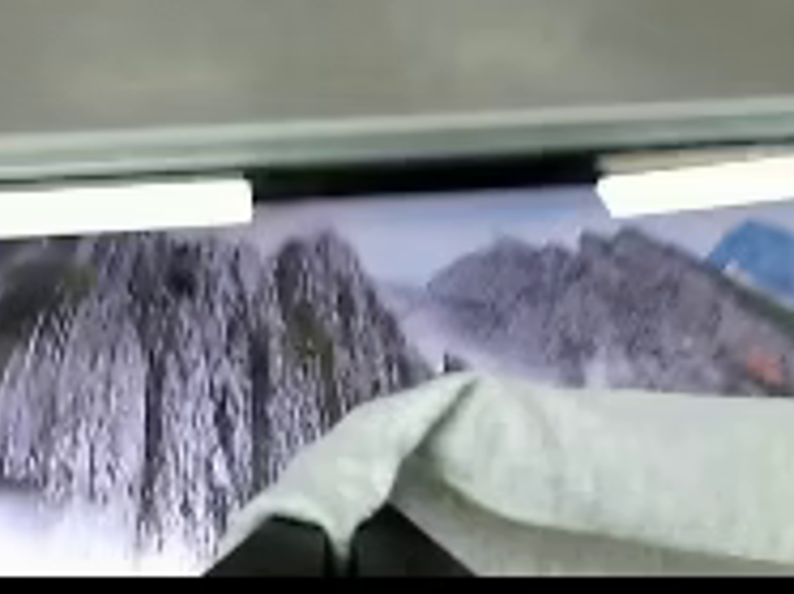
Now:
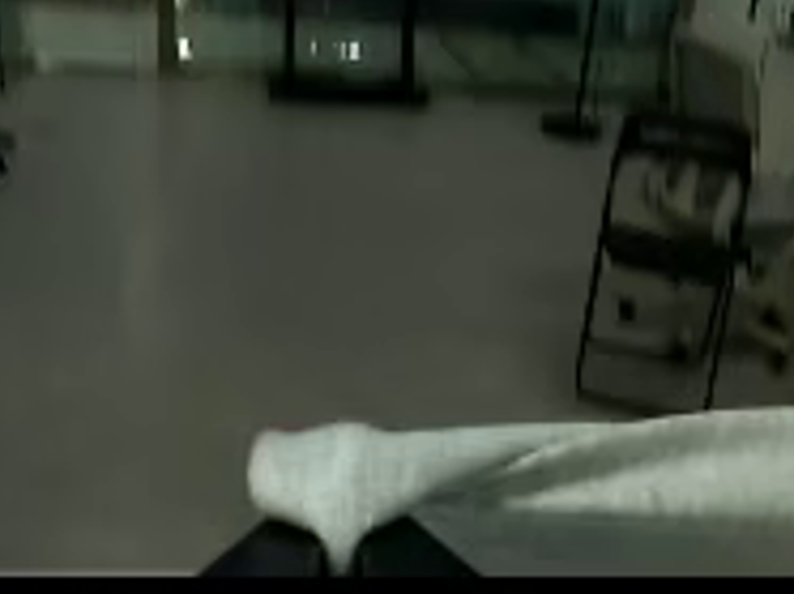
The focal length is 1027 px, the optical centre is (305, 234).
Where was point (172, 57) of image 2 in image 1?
out of view
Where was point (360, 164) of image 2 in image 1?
out of view
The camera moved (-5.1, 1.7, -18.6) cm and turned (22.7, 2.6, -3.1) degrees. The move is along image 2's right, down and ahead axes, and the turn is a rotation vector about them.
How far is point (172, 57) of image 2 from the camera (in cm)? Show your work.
Same point in image 1: out of view, so can't triangulate
Depth ≈ 177.3 cm
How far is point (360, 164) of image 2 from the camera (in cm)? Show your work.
Same point in image 1: out of view, so can't triangulate
Depth ≈ 154.5 cm
